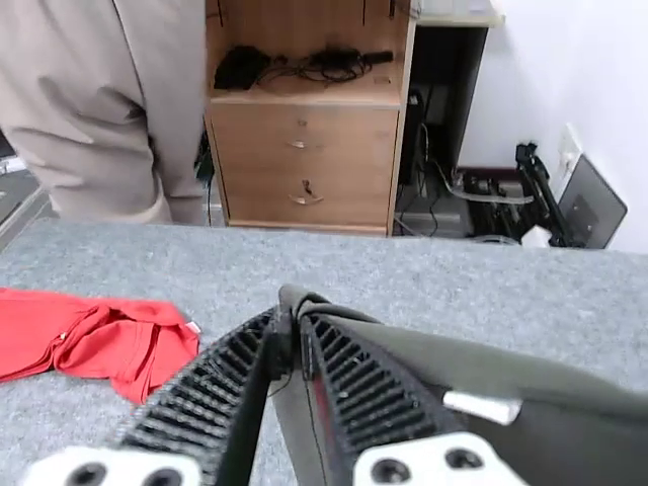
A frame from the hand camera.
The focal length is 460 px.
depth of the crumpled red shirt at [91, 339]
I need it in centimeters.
Its depth is about 51.2 centimeters.
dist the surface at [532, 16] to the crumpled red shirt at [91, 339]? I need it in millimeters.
Close to 1261 millimeters.
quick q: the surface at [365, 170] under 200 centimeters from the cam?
yes
